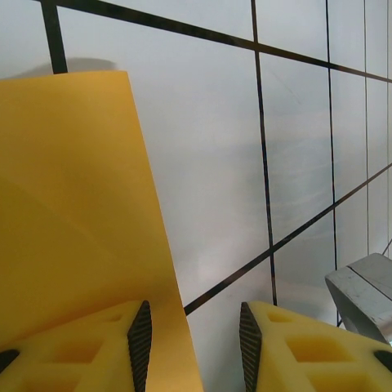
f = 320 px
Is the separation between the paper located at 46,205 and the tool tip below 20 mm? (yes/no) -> No
